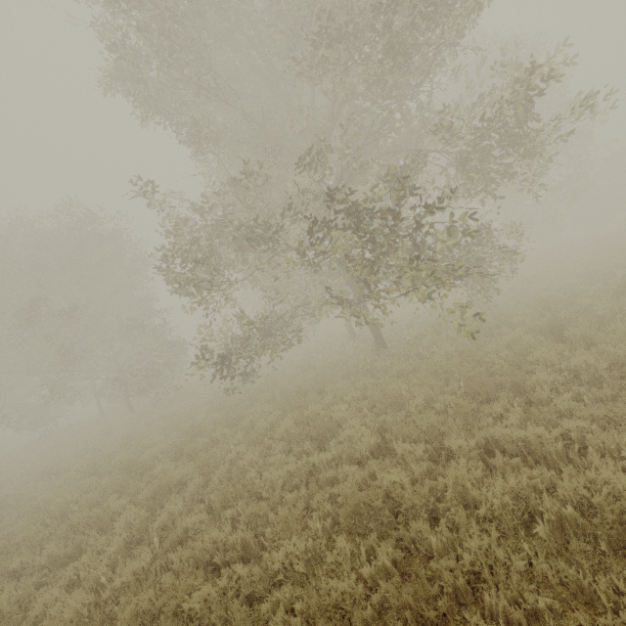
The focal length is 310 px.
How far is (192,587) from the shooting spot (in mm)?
4391

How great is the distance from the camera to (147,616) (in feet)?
13.1

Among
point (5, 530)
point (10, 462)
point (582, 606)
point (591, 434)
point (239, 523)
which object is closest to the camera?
point (582, 606)

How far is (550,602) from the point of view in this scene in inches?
107

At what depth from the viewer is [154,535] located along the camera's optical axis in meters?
5.91

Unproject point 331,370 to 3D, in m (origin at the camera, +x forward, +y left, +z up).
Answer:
(13.16, -0.76, -2.41)

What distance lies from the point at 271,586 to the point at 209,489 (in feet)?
10.3

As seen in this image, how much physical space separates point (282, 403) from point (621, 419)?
837cm

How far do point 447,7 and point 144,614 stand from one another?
14001 mm

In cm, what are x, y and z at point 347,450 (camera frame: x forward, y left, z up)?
(629, -70, -276)

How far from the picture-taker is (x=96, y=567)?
18.2 feet

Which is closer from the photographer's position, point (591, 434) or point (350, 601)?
point (350, 601)

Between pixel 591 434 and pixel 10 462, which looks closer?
pixel 591 434

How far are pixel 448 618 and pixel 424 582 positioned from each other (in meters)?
0.34

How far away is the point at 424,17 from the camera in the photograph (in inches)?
305

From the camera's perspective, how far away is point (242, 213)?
50.4 feet

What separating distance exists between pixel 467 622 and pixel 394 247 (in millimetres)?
5494

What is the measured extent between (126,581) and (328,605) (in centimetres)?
347

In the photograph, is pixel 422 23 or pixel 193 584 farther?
pixel 422 23

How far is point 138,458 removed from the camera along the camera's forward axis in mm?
10625

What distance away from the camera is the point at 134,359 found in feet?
82.4

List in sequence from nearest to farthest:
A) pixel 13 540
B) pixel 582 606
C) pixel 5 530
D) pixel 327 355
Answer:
1. pixel 582 606
2. pixel 13 540
3. pixel 5 530
4. pixel 327 355

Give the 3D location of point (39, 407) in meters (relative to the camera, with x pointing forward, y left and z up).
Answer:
(24.47, 21.37, -7.38)
